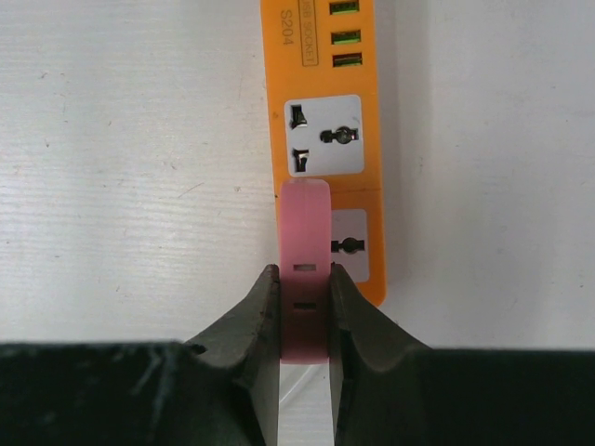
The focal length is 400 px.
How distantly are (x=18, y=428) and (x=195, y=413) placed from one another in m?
0.015

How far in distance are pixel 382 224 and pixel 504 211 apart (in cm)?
7.9

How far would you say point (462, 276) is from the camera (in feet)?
0.684

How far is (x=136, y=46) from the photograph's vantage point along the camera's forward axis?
0.206 m

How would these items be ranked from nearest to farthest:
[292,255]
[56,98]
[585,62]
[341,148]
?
1. [292,255]
2. [341,148]
3. [585,62]
4. [56,98]

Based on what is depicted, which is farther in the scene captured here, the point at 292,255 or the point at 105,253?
the point at 105,253

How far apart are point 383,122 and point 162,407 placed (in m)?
0.190

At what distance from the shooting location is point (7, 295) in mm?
228

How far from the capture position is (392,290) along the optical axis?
0.212 m

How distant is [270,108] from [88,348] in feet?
0.472

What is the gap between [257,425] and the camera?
6.3cm

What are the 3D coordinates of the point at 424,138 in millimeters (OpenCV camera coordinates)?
(65, -43, 202)

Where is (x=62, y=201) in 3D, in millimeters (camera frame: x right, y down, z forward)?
(-126, -12, 219)

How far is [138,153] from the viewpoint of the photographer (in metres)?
0.213

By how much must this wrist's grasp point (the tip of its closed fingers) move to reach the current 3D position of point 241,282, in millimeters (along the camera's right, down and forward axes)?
(-34, 13, 68)

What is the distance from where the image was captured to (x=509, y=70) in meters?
0.195

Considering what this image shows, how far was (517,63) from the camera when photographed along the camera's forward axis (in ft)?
0.637

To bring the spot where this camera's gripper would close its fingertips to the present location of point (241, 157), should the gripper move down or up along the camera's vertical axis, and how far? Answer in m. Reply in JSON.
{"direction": "up", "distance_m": 0.053}

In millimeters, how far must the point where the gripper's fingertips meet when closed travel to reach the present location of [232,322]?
60

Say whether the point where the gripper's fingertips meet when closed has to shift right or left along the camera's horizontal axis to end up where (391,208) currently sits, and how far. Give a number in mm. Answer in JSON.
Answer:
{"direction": "right", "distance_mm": 46}

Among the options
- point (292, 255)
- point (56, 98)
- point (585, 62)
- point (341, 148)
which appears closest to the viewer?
point (292, 255)

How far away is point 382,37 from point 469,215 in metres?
0.100

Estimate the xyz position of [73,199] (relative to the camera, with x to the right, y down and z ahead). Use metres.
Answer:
(-0.120, -0.013, 0.218)

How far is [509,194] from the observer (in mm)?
202

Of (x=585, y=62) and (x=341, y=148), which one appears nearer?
(x=341, y=148)

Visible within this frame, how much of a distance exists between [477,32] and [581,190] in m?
0.096
